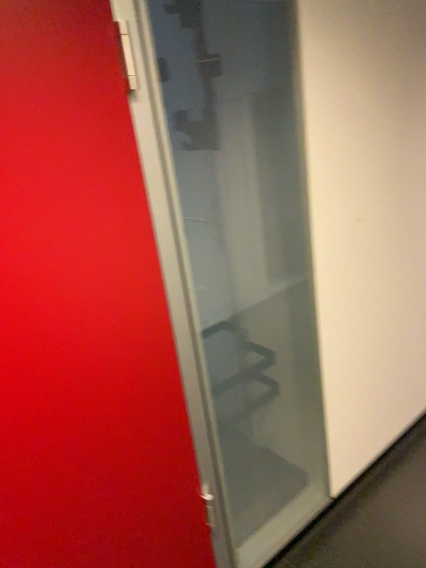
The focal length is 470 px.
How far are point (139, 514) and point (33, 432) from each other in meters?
0.39

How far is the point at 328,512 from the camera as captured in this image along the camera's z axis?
5.68 feet

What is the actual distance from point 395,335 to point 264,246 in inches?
27.9

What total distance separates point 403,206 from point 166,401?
1.19 metres

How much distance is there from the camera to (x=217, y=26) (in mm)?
1435

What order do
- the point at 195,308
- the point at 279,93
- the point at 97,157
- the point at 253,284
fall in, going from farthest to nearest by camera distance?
the point at 195,308 > the point at 253,284 > the point at 279,93 > the point at 97,157

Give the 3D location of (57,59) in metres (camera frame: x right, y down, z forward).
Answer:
(-0.27, -0.39, 0.83)

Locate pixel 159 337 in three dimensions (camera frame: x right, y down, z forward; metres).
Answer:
(-0.12, 0.14, 1.07)

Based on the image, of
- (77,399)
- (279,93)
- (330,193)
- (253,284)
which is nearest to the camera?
(77,399)

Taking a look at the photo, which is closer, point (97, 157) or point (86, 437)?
point (97, 157)

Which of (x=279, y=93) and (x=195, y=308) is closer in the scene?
(x=279, y=93)

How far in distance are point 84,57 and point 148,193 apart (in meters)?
0.28

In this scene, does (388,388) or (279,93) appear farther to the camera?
(388,388)

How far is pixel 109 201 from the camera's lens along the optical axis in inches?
37.0

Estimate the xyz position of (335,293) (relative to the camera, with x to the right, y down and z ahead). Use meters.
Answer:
(0.41, 0.05, 1.55)

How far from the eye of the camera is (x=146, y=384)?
3.52 feet

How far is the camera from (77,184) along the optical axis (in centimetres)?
89

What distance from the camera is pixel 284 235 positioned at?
1457 millimetres

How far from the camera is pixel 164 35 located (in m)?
1.72

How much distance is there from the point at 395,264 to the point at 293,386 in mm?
624

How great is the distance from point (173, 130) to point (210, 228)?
0.40 meters

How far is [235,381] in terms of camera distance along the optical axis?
1.31 metres

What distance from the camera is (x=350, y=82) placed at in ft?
4.63
